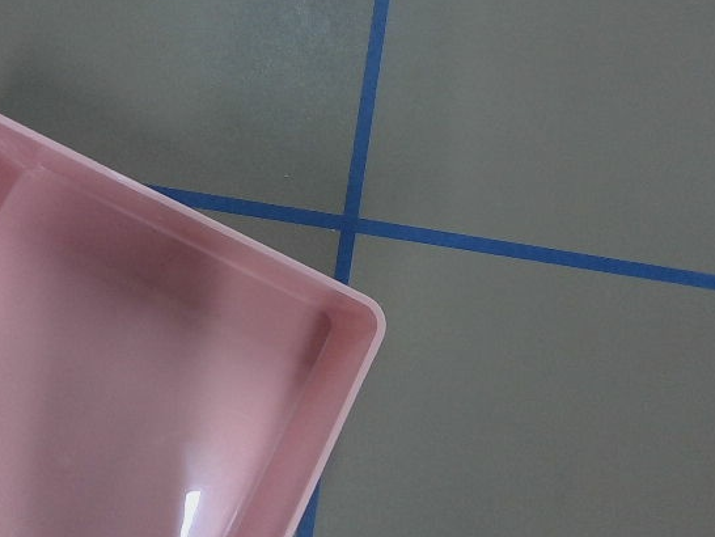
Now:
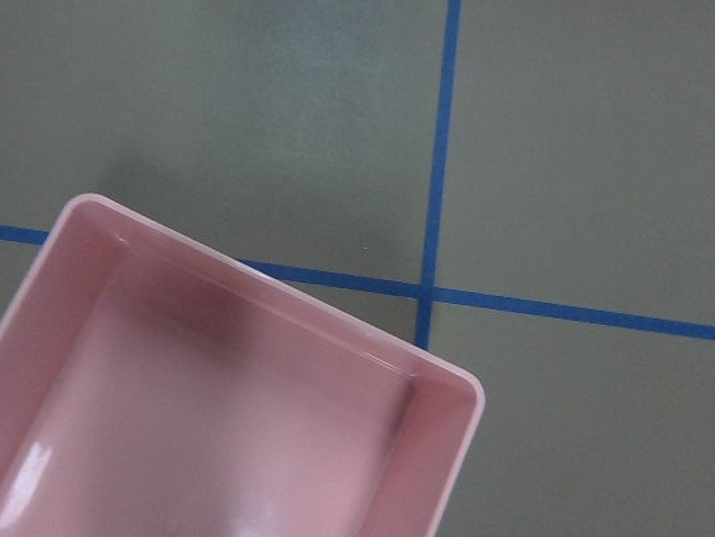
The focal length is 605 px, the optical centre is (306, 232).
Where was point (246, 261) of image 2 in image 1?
[156, 186]
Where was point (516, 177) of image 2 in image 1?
[452, 104]
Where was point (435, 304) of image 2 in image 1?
[358, 236]
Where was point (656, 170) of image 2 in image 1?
[601, 101]
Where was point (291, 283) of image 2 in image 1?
[202, 210]
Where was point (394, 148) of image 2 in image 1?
[322, 69]
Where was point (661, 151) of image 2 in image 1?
[608, 80]
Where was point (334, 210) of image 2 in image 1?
[254, 134]
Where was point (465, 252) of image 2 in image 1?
[393, 182]
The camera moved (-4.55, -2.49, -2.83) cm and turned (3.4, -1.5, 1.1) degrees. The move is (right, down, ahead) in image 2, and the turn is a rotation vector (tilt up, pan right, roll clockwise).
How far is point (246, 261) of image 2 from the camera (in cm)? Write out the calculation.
Same point in image 1: (156, 186)
Lens distortion: small
Corrected for the turn = (156, 186) rotated by (-3.4, 1.5, -1.1) degrees = (173, 225)
Shift in x = 173 - 246 = -73 px
Pixels from centre = 173 - 306 = -133 px
Depth = (focal length · move right - pixels from centre · move ahead) / shift = (605 · (-4.55) - (-133) · (-2.83)) / (-73) = (-2752.75 - 376.39) / (-73) = -3129.14 / (-73) = 42.9 cm
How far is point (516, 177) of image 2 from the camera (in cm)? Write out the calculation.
Same point in image 1: (452, 104)
Lens distortion: small
Corrected for the turn = (452, 104) rotated by (-3.4, 1.5, -1.1) degrees = (465, 137)
Shift in x = 465 - 516 = -51 px
Pixels from centre = 465 - 306 = 159 px
Depth = (focal length · move right - pixels from centre · move ahead) / shift = (605 · (-4.55) - 159 · (-2.83)) / (-51) = (-2752.75 - (-449.97)) / (-51) = -2302.78 / (-51) = 45.2 cm
